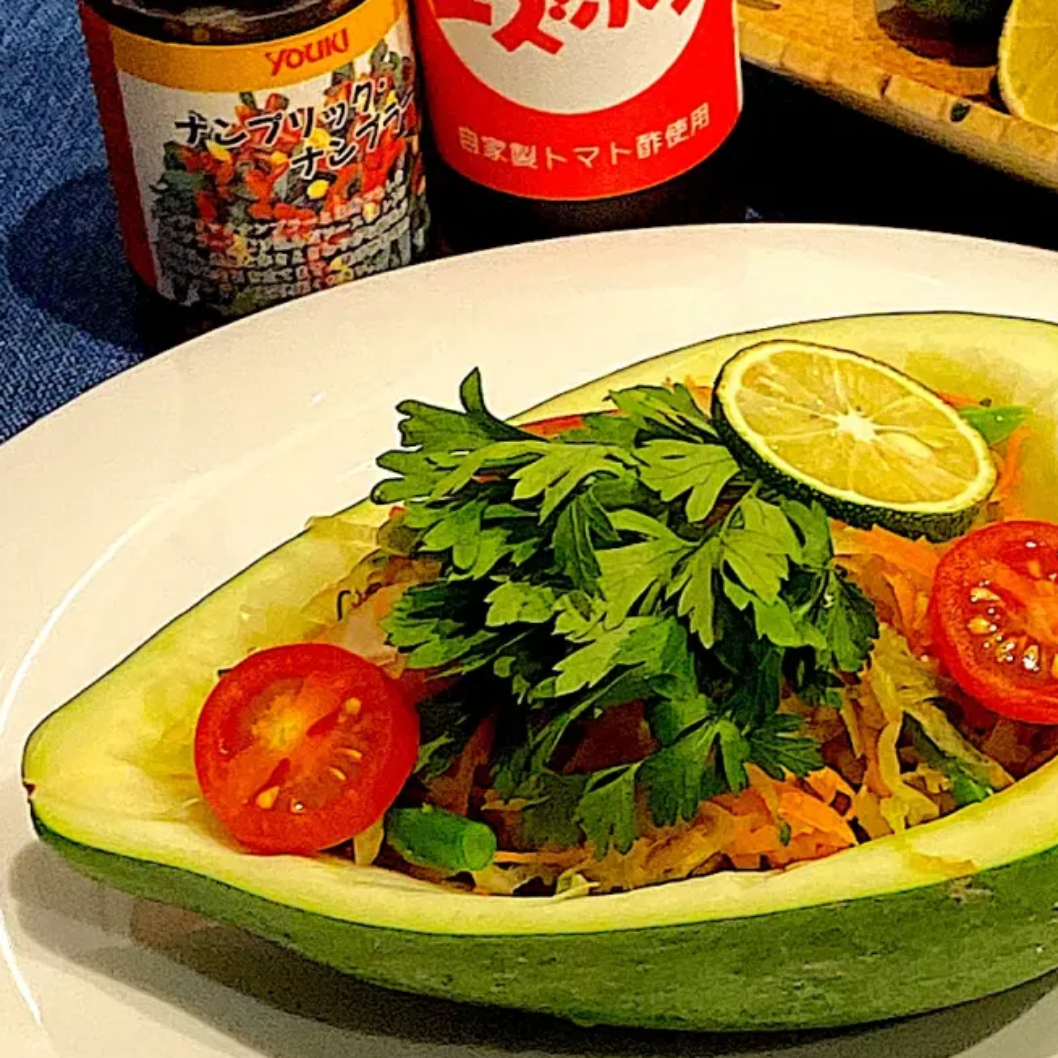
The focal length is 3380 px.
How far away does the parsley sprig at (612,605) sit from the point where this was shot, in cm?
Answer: The depth is 48.5cm.
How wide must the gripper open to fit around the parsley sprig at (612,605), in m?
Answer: Probably around 0.076m.
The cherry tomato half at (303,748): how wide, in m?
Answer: My estimate is 0.030m.
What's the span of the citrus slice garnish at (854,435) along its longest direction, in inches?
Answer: It's 1.7in long.
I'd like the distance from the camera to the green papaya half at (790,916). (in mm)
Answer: It's 466mm away.
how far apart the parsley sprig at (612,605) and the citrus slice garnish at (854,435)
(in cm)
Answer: Approximately 5.1cm.
